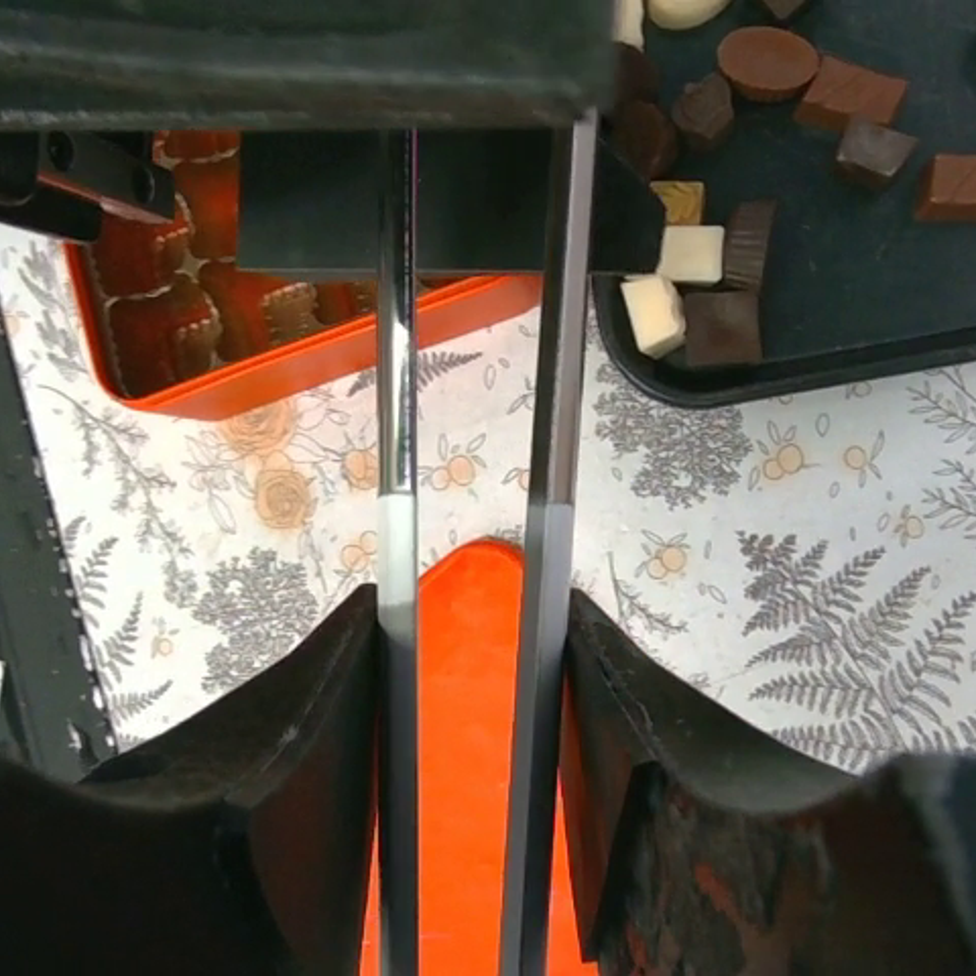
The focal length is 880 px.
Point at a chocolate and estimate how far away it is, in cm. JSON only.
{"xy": [769, 62], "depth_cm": 32.7}
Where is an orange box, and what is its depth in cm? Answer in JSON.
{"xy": [470, 303], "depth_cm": 33.1}
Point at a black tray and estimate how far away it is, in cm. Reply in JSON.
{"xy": [895, 295], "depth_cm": 33.4}
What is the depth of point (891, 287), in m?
0.334
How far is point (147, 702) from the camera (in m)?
0.406
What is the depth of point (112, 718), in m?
0.410
